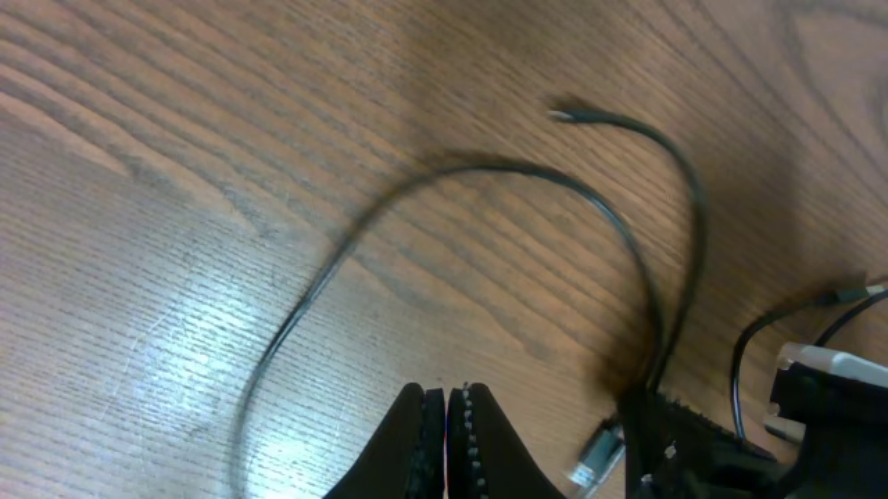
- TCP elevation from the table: 148 mm
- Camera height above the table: 234 mm
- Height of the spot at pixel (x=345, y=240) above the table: 0 mm
